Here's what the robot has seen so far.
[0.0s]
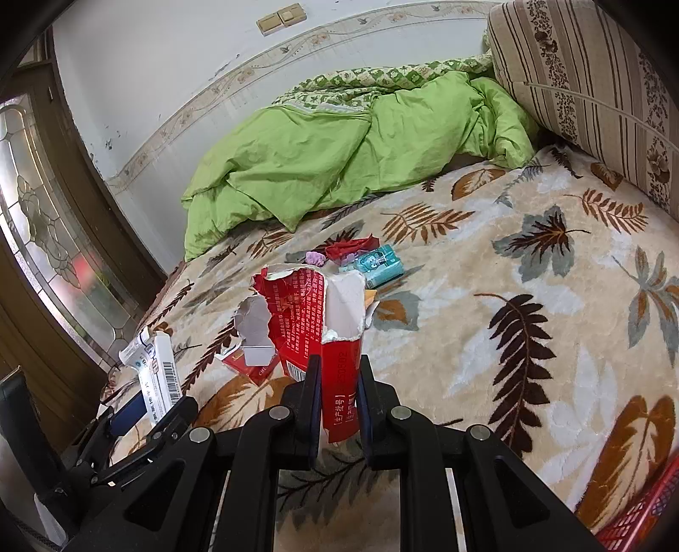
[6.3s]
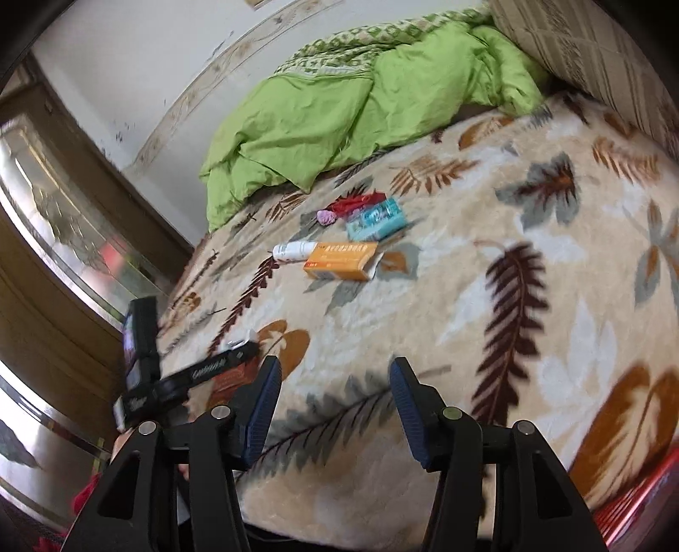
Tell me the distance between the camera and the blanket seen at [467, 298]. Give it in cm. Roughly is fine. 21 centimeters
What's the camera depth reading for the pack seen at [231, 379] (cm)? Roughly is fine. 30 centimeters
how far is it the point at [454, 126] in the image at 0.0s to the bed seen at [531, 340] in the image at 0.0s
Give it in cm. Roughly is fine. 52 centimeters
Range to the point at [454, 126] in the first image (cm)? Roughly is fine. 46 centimeters
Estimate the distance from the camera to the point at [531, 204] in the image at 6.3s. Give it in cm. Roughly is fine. 22 centimeters
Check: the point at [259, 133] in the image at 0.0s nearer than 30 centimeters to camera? no
